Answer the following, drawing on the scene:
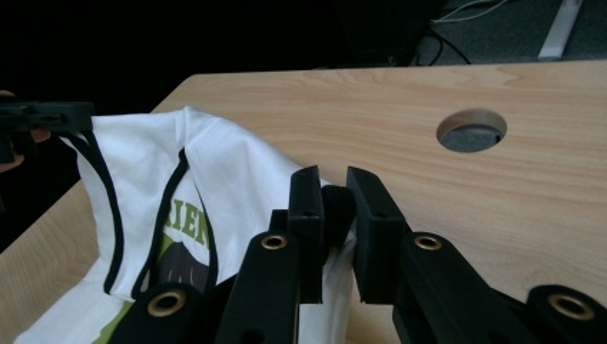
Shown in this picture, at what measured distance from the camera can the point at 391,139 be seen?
0.276 meters

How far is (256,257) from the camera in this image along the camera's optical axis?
2.49 inches

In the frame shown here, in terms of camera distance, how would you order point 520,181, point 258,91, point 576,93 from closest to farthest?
point 520,181, point 576,93, point 258,91

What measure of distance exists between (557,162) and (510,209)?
46mm

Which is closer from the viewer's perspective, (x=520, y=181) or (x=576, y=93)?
(x=520, y=181)

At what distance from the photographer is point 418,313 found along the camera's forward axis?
0.065 metres

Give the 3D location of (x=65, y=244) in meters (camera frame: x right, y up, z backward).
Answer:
(-0.312, -0.096, -0.405)

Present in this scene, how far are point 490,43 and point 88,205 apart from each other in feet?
5.339

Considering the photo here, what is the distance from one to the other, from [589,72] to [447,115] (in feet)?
0.332

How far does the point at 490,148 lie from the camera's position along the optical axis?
227 mm

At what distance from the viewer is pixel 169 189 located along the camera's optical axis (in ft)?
0.792

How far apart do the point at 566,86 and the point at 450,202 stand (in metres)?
0.132

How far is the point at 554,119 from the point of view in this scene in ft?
0.721

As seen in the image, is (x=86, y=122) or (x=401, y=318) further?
(x=86, y=122)

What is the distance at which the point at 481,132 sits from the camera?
0.249m

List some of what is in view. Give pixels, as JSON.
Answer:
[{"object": "shirt", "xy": [216, 172]}]

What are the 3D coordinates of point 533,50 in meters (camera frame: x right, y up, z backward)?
(0.936, 0.490, -1.255)

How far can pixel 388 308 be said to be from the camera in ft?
0.611
